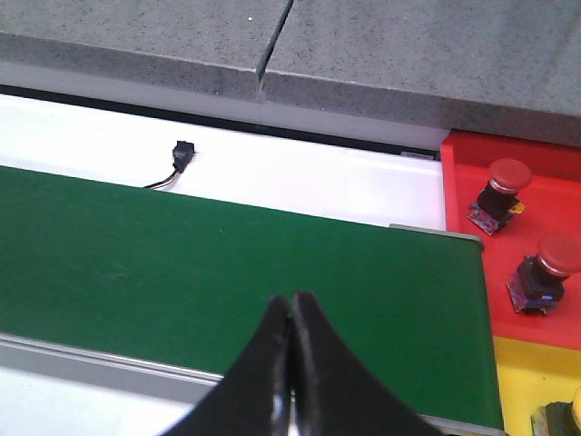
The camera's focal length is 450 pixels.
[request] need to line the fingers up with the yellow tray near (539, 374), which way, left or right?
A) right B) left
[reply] A)
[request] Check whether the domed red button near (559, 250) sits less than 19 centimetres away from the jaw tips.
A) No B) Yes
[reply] A)
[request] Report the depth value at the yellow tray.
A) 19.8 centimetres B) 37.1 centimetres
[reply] B)
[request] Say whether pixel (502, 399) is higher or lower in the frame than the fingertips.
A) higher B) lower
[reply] B)
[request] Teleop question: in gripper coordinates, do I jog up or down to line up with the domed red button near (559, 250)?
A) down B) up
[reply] A)
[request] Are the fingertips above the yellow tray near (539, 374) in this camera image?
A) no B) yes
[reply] B)
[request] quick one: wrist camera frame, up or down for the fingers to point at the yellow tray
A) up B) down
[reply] B)
